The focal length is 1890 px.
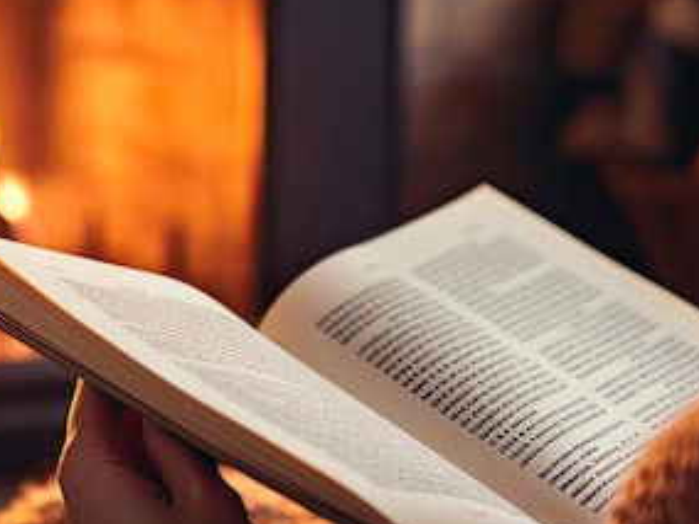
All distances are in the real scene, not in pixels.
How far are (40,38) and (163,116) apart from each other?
0.43 ft

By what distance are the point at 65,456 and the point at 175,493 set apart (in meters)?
0.04

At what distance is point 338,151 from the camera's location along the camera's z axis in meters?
1.64

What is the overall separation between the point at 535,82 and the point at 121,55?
0.52 metres

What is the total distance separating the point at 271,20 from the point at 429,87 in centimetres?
41

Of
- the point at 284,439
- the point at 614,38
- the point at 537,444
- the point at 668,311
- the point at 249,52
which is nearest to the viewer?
the point at 284,439

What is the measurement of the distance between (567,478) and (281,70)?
0.95 metres

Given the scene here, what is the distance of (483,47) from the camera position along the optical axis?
2.00m

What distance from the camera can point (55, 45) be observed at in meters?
1.69

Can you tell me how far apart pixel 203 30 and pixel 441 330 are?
93 centimetres

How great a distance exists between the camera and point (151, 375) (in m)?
0.57

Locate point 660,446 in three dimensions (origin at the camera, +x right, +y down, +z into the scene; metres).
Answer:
(0.08, 0.05, 0.50)

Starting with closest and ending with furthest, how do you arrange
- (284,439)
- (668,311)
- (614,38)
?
1. (284,439)
2. (668,311)
3. (614,38)

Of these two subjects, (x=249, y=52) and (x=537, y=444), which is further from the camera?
(x=249, y=52)

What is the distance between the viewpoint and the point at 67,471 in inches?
24.2

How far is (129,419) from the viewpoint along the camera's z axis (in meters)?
0.65

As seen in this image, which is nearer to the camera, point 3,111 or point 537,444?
point 537,444

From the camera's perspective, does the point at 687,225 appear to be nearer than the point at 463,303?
No

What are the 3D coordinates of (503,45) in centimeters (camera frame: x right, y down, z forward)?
(16, -23, 201)

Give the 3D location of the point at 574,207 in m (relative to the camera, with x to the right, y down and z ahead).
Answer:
(0.24, -0.06, 2.06)

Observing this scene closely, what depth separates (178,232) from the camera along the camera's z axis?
1706 mm

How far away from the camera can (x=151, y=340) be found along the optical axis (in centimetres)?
61

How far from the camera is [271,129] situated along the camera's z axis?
1.62 m
